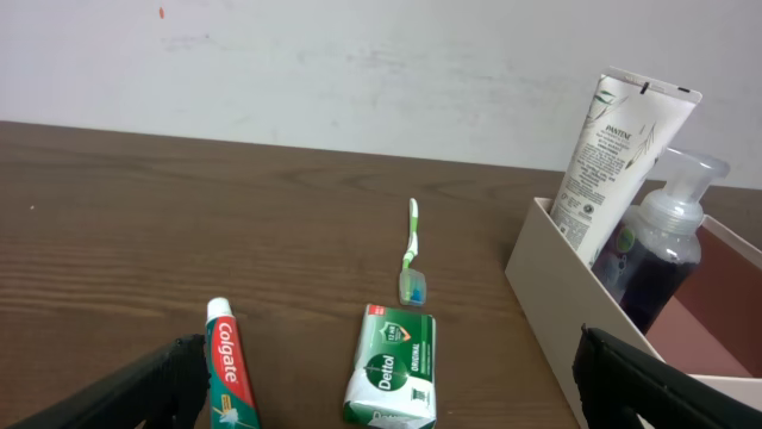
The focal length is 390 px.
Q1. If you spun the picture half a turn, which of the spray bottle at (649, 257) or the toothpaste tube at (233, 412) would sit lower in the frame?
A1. the spray bottle

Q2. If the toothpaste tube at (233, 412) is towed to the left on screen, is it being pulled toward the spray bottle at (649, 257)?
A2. no

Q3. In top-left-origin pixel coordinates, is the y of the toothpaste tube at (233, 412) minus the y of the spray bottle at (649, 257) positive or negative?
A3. positive

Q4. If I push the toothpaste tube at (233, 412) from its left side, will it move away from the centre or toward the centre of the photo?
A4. toward the centre

